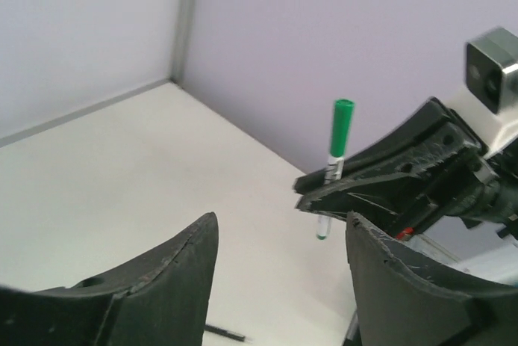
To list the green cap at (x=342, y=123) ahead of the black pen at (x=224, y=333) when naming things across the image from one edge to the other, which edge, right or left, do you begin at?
Right.
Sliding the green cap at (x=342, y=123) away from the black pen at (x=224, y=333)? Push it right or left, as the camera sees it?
Right.
